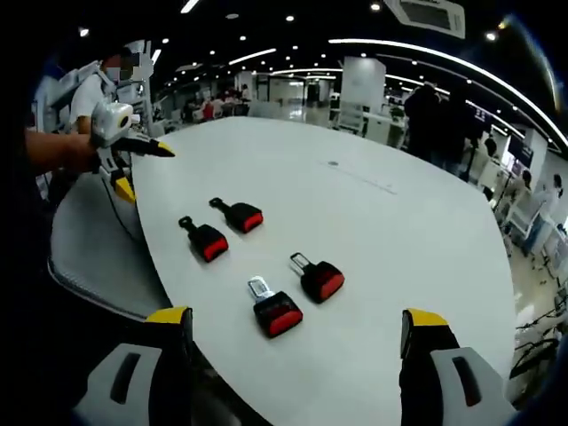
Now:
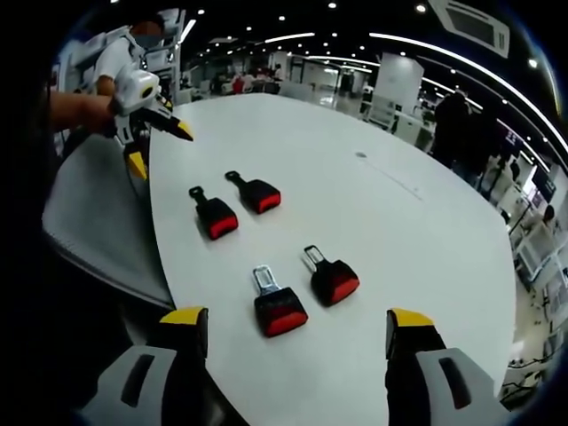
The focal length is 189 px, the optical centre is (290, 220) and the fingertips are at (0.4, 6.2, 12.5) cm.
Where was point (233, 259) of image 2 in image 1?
[229, 276]
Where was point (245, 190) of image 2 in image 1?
[229, 213]
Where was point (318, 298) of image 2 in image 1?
[309, 297]
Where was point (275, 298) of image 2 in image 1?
[271, 303]
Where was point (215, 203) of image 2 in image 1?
[204, 229]
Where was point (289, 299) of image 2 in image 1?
[284, 301]
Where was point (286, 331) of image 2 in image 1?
[285, 330]
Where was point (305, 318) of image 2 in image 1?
[301, 315]
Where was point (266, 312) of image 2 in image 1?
[266, 317]
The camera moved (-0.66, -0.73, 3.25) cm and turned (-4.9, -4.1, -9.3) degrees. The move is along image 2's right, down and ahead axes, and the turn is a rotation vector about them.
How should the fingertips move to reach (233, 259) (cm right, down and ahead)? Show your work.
Match in image 1: (229, 276)
Lens distortion: too large to triangulate
Depth ≈ 25.6 cm
Right of the camera ≈ -8.0 cm
Down from the camera ≈ 5.6 cm
Offset = (right, down, depth) - fingertips = (-8.0, 5.6, 25.6) - (0.4, 6.2, 12.5) = (-8.4, -0.6, 13.1) cm
Between the fingers? no
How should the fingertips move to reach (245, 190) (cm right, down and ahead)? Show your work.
Match in image 1: (229, 213)
Lens distortion: small
With the camera's turn undone = (229, 213) rotated by (4.9, 4.1, 9.3) degrees = (246, 188)
Disparity in y = 188 - 190 = -2 px, too small to triangulate
Depth ≈ 33.2 cm
Right of the camera ≈ -8.1 cm
Down from the camera ≈ -5.4 cm
Offset = (right, down, depth) - fingertips = (-8.1, -5.4, 33.2) - (0.4, 6.2, 12.5) = (-8.5, -11.6, 20.7) cm
Between the fingers? no
